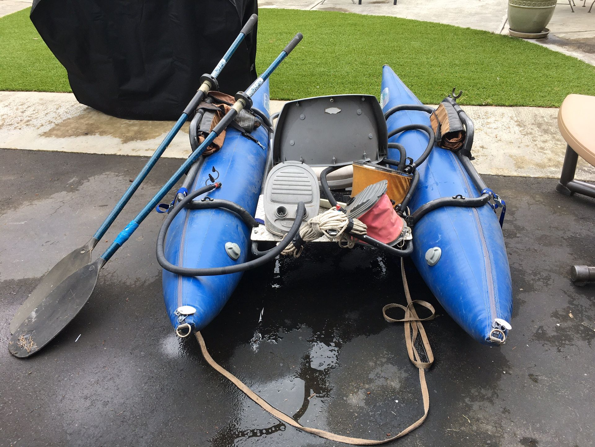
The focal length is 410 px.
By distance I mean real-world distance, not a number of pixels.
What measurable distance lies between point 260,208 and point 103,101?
12.8 ft

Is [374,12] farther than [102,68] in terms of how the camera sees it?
Yes

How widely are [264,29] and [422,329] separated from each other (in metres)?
8.13

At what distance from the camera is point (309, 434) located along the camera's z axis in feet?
7.23

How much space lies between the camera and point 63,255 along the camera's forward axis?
11.6 ft

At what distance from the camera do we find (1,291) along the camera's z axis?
3.19m

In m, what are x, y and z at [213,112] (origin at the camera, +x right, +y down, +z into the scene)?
(-0.69, -0.91, 3.40)

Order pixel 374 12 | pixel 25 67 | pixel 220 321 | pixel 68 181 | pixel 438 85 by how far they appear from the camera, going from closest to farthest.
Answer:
1. pixel 220 321
2. pixel 68 181
3. pixel 438 85
4. pixel 25 67
5. pixel 374 12

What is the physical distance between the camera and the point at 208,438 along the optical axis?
7.22ft

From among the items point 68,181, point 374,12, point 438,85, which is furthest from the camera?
point 374,12

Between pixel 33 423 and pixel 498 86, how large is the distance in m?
6.53

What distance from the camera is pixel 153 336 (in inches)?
109

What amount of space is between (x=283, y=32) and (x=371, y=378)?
794cm

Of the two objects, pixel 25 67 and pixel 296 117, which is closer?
pixel 296 117

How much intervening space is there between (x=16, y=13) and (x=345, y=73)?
9.14 metres

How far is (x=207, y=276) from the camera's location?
2.41m

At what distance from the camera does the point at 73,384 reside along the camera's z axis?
8.16ft

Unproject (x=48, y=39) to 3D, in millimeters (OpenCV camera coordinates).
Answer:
(-3042, -2250, 5023)

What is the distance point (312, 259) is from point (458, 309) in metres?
1.31

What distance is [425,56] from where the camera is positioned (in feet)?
23.5

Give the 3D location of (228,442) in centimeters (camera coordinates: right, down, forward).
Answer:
(-37, 116, 218)

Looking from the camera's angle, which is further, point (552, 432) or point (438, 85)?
point (438, 85)

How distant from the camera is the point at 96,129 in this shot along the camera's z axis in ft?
18.3
